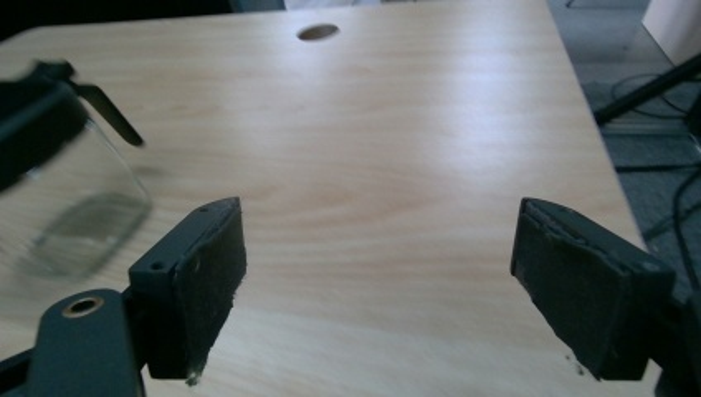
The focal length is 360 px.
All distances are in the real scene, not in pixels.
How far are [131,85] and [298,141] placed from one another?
0.24 m

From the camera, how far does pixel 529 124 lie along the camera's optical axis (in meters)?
0.24

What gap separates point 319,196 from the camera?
0.737 ft

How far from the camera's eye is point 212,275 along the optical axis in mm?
78

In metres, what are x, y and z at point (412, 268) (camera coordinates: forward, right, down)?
(0.180, 0.032, 0.035)

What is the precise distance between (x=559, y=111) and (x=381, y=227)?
0.16 metres

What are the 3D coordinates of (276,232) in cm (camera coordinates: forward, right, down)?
(20.8, -4.2, 1.9)

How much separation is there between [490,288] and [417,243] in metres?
0.04

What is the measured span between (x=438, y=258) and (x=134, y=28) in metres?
0.58

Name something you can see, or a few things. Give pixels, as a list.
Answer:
- jar [61, 177]

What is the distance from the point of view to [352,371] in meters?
0.15

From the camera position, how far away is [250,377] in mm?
153

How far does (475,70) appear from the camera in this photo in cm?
30.5

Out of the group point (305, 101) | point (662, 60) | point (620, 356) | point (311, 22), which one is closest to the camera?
point (620, 356)

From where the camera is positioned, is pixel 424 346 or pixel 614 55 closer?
pixel 424 346

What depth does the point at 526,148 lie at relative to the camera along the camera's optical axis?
0.23 metres

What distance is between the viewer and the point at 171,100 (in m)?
0.35

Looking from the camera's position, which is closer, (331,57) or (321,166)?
(321,166)
